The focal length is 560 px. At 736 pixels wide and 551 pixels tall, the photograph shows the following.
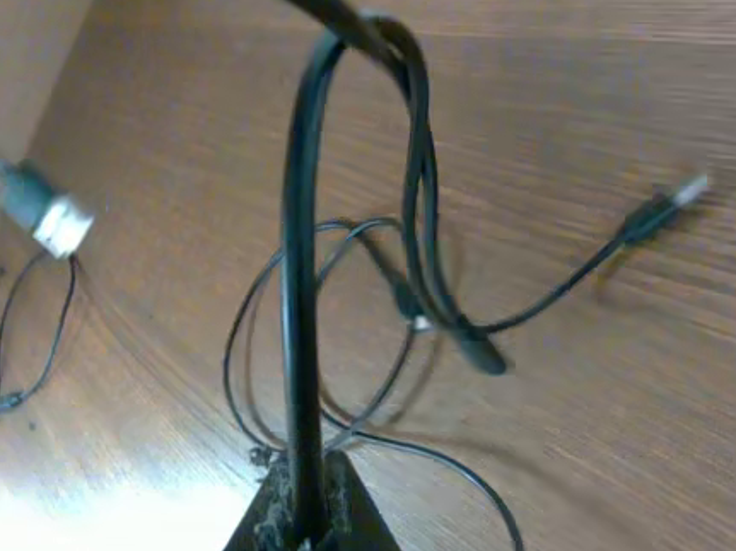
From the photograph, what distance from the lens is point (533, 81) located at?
0.264m

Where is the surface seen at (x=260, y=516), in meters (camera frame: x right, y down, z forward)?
(-0.013, 0.030, 0.068)

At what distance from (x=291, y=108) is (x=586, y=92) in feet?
0.631

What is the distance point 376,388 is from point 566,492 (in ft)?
0.309

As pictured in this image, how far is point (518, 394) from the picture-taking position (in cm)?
22.8

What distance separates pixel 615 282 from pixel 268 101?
264 millimetres

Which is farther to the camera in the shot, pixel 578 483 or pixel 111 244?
pixel 111 244

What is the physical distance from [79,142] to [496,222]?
1.655 feet

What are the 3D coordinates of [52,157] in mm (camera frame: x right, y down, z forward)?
(-368, -138, 613)

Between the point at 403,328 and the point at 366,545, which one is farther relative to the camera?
the point at 403,328

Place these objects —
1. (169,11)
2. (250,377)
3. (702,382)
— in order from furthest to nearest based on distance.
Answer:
(169,11) > (250,377) > (702,382)

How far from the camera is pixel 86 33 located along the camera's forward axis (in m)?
0.659

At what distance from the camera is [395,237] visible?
0.941 ft

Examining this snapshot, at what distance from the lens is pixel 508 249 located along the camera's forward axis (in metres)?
0.249

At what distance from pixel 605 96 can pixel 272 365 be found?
0.212 meters

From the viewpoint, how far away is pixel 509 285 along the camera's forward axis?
0.799 feet

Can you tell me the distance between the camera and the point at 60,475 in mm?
417

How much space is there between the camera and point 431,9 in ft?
1.037

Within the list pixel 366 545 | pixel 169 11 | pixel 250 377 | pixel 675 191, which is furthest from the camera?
pixel 169 11

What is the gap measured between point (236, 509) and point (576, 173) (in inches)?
9.52

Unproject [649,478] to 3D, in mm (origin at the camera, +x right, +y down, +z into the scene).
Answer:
(95, 69, 195)

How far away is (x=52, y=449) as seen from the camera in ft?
1.426

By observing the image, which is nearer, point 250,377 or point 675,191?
point 675,191
